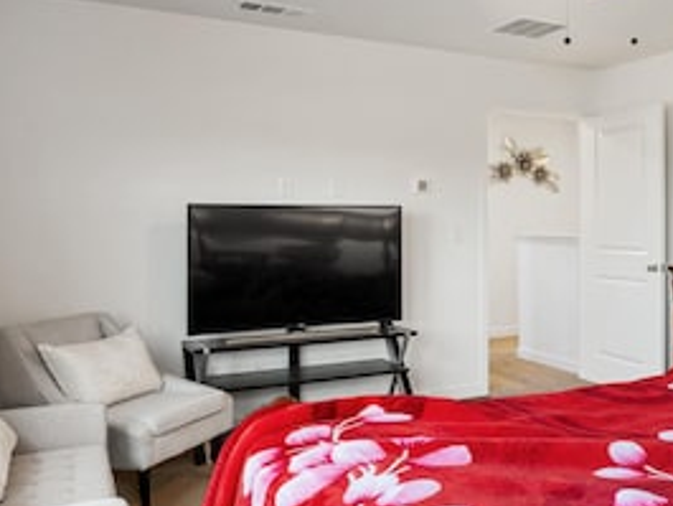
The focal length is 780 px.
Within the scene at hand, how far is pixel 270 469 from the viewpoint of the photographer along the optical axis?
169 centimetres

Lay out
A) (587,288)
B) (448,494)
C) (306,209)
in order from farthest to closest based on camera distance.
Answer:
(587,288) > (306,209) > (448,494)

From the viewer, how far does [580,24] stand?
14.8 ft

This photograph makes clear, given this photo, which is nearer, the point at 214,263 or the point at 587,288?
the point at 214,263

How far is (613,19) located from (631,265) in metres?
1.88

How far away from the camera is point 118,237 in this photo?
4.71 metres

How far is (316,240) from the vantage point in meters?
4.84

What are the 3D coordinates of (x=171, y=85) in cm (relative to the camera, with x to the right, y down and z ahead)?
(-90, -97, 480)

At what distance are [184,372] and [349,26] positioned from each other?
7.44 ft

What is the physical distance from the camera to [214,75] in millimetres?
4879

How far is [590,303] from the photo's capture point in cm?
582

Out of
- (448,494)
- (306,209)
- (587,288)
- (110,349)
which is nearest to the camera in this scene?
(448,494)

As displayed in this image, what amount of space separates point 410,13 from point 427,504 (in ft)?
12.0

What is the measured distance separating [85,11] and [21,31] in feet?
1.09

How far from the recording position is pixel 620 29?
4.59 m

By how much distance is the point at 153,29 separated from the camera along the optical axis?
4747mm

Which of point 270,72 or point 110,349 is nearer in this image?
point 110,349

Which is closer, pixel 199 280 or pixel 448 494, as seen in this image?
pixel 448 494

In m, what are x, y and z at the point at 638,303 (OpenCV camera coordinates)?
(2.17, 0.37, 5.33)

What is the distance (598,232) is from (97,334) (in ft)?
11.6

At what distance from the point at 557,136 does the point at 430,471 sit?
7647 millimetres

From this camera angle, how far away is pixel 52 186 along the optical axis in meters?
4.59

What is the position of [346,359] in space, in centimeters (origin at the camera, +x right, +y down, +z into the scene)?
(10, 69, 521)
